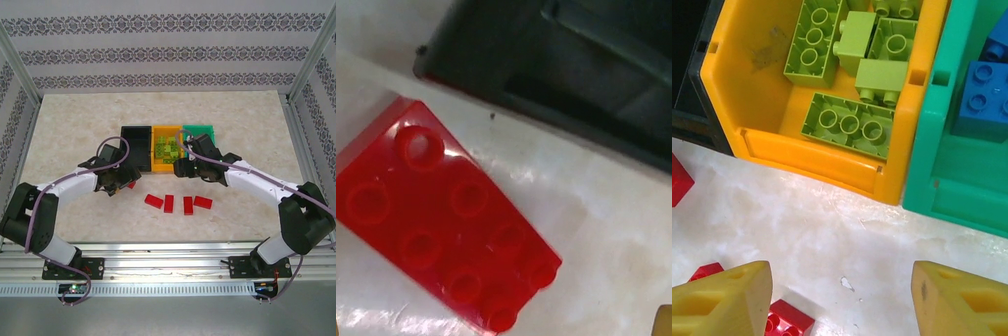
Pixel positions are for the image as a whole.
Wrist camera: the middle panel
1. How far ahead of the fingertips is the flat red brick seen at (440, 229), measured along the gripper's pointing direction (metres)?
About 0.009 metres
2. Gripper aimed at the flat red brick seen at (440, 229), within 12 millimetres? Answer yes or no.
No
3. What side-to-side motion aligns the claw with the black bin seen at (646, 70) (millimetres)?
Right: 30 millimetres
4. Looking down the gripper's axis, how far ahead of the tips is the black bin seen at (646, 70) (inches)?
About 0.4 inches
